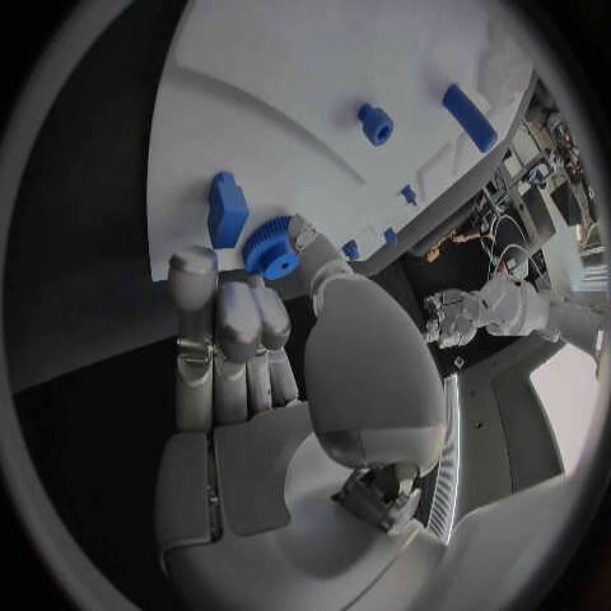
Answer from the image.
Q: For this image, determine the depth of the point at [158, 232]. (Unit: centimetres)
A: That's 7.8 centimetres.
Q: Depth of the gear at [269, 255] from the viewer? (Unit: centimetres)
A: It's 12.9 centimetres away.
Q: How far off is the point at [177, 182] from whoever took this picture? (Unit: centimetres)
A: The depth is 6.4 centimetres.
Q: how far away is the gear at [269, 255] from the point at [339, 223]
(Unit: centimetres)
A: About 9.0 centimetres, straight-line.
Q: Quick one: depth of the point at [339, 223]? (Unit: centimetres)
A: It's roughly 17.5 centimetres from the lens.
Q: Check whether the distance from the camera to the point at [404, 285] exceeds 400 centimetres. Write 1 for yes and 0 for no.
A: 0
